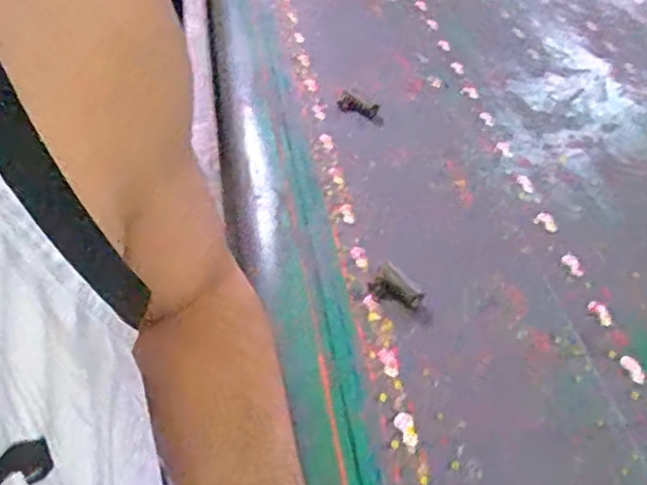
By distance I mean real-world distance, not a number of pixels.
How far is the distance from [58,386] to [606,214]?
79.3 cm

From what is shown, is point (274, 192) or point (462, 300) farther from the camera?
point (274, 192)

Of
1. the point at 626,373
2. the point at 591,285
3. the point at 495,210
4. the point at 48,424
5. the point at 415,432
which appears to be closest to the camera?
the point at 48,424

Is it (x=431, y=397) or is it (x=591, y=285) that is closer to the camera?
(x=431, y=397)

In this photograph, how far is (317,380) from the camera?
65.6 cm

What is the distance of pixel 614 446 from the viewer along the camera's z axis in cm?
63.4

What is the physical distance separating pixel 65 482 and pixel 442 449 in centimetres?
43.8

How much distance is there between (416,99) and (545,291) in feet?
1.40

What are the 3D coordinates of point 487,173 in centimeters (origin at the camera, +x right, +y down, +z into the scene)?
(21.9, -9.3, 90.3)

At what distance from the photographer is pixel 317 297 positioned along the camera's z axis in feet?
2.39

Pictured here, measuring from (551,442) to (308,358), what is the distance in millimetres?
243

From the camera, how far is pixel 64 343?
0.22m

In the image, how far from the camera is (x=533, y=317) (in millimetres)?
738

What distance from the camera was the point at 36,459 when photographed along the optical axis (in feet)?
0.72

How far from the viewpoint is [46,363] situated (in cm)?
21.4

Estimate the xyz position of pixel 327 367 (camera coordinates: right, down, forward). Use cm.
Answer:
(0.4, 12.4, 66.8)

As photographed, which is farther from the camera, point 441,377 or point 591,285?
point 591,285

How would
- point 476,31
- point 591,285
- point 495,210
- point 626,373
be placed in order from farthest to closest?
1. point 476,31
2. point 495,210
3. point 591,285
4. point 626,373

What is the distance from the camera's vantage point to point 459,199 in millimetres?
873

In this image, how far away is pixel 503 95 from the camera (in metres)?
1.08

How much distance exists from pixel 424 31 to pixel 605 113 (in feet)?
1.15

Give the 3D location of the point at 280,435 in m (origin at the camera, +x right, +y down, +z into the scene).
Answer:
(-0.025, 0.114, 0.399)
